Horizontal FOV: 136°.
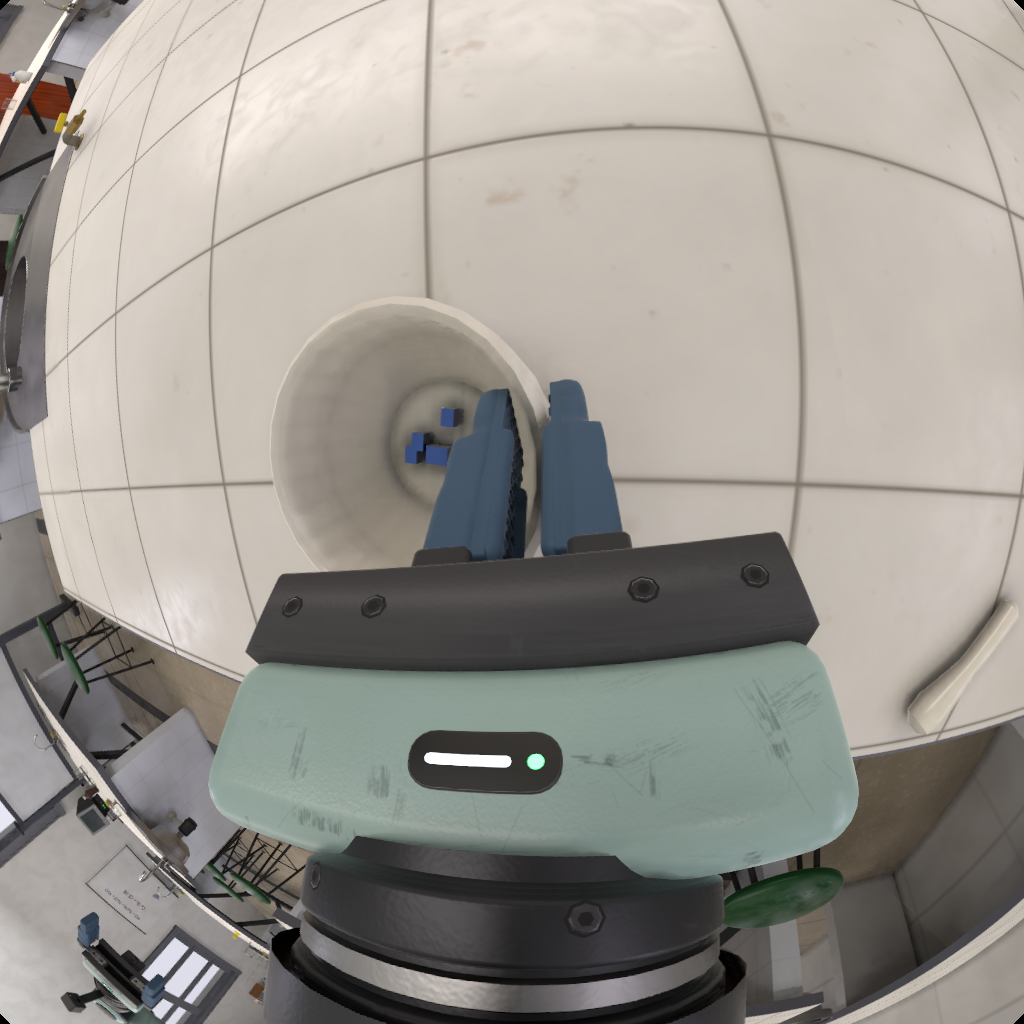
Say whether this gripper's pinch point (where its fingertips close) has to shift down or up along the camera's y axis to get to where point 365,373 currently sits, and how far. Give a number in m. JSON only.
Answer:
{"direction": "up", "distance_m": 0.028}

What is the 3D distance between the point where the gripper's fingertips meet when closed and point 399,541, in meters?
0.09

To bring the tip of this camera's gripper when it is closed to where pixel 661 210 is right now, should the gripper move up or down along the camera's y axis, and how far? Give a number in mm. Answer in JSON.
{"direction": "up", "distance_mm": 122}

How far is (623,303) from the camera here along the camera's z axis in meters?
0.20

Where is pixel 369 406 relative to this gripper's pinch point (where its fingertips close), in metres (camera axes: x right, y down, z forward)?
(-0.074, -0.016, 0.039)

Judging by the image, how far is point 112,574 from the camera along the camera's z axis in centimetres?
41.8

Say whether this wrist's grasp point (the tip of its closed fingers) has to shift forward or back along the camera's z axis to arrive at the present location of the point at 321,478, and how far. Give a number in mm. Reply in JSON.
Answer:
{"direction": "forward", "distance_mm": 33}

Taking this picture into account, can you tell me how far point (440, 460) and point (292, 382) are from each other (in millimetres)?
74

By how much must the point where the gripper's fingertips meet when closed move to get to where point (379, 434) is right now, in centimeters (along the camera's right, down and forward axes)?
(-7.2, -0.5, 4.9)

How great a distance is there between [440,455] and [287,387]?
0.242ft

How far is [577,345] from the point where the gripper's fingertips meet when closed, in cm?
8.1

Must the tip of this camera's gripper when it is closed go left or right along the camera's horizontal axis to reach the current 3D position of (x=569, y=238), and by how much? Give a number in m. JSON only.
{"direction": "right", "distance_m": 0.021}

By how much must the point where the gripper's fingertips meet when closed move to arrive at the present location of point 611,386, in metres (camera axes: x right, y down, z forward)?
(0.042, -0.031, 0.059)

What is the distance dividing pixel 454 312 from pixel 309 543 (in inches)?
4.32

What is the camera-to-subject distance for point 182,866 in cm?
138.6

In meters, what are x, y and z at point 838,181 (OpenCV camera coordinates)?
(0.180, -0.183, 0.139)

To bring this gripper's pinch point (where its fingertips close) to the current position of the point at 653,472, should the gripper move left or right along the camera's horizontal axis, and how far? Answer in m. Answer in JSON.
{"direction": "right", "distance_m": 0.065}

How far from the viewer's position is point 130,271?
0.912 feet

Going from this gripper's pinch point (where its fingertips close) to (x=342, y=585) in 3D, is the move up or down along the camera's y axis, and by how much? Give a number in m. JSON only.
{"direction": "down", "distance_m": 0.046}

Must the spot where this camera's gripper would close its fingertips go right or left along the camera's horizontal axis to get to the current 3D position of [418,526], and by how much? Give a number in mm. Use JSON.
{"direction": "left", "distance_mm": 53}
